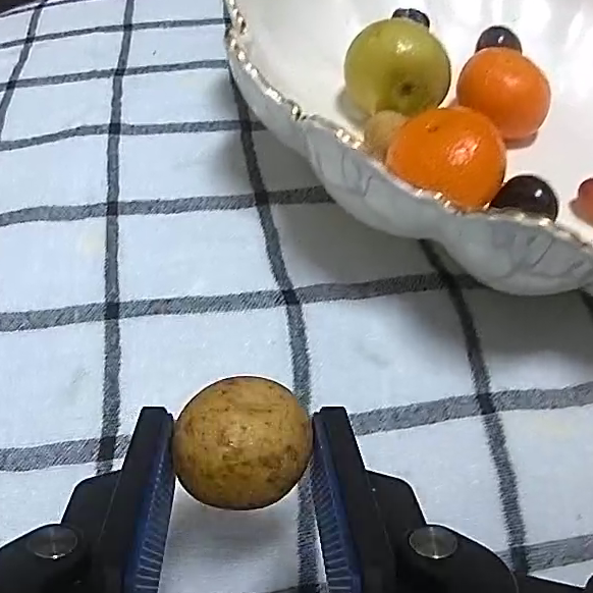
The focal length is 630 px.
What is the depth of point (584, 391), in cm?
19.3
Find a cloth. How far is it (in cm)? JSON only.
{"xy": [53, 228], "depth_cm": 24.5}
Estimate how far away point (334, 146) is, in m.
0.176
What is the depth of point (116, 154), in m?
0.278
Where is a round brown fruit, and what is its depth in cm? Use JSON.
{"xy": [239, 444], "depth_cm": 10.9}
